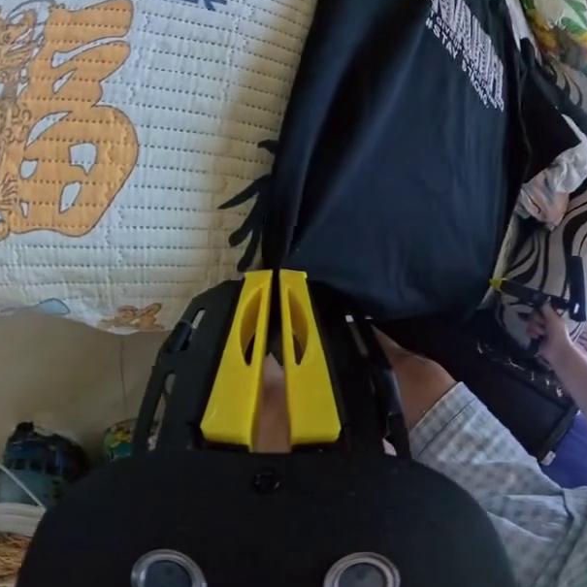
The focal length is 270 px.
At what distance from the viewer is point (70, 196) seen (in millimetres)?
143

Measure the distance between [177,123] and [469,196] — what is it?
1.454ft

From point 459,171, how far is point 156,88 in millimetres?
412

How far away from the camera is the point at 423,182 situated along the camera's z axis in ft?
1.029

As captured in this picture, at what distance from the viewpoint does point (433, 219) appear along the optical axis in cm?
35.2

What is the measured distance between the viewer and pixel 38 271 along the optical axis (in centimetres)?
14.7

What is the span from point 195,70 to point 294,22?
4.18 inches

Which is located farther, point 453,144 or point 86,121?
point 453,144

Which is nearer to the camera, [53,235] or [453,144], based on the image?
[53,235]

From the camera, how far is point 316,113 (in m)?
0.193

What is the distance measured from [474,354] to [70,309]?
953mm

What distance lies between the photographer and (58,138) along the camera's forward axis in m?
0.124

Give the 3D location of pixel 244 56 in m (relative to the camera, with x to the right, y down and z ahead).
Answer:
(-0.036, -0.190, 0.165)

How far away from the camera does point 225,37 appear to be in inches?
5.93

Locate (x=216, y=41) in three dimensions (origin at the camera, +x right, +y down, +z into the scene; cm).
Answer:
(-5.7, -19.6, 15.0)

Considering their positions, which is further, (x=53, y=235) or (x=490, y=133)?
(x=490, y=133)

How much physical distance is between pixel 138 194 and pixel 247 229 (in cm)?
9.5

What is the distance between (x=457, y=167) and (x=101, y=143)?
0.443 metres

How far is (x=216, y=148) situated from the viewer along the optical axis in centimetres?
18.9

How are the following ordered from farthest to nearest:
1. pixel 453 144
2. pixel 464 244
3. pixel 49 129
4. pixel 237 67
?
pixel 464 244
pixel 453 144
pixel 237 67
pixel 49 129

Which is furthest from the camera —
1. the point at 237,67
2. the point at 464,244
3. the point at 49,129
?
the point at 464,244

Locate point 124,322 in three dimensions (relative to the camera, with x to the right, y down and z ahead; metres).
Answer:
(-0.153, 0.029, 0.219)

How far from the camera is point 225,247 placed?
223 millimetres
